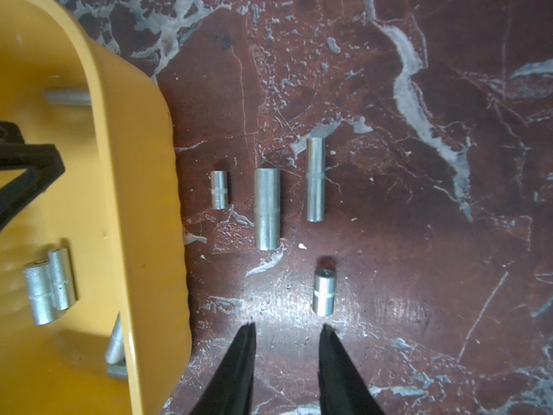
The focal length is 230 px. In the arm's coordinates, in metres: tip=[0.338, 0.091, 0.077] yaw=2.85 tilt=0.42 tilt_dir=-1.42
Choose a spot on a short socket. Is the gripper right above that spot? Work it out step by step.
Short socket: at (217, 176)
Going straight down, the gripper lands at: (304, 274)
Offset right in the image ≈ -0.057 m
Offset up in the image ≈ 0.061 m
Image right, in the arm's axes = (cos(yaw), sin(yaw)) = (cos(2.85), sin(2.85)) = (-0.958, 0.287)
Image up, in the arm's axes = (-sin(yaw), cos(yaw)) = (-0.287, -0.958)
Move = offset right · image right + offset up · image up = -0.057 · (-0.958, 0.287) + 0.061 · (-0.287, -0.958) = (0.037, -0.075) m
Target = tip + move = (0.338, 0.091) + (0.037, -0.075) = (0.375, 0.016) m
Length of the move = √(0.037² + (-0.075)²) = 0.084 m
Lined up (within 0.02 m)? 0.084 ≥ 0.02, so no
